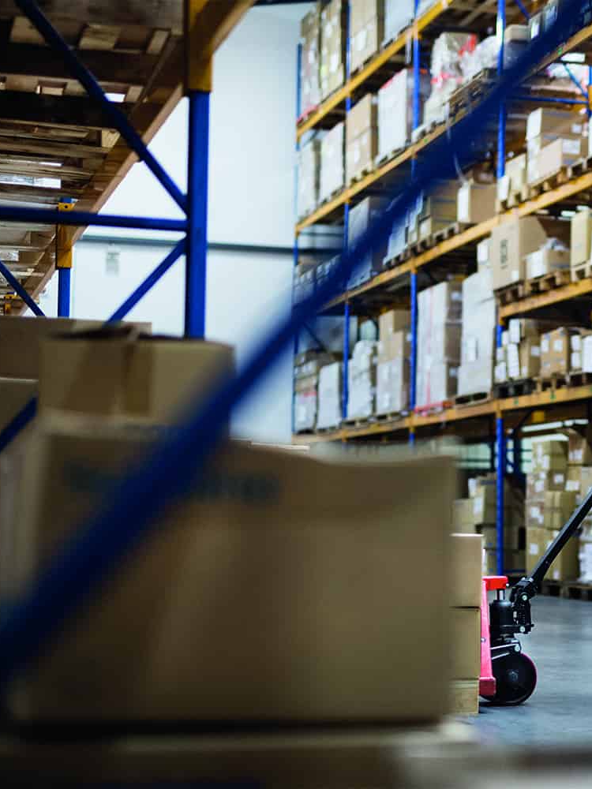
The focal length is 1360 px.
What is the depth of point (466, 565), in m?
4.809
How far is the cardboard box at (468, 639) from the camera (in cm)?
487.1
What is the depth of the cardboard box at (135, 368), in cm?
256.8
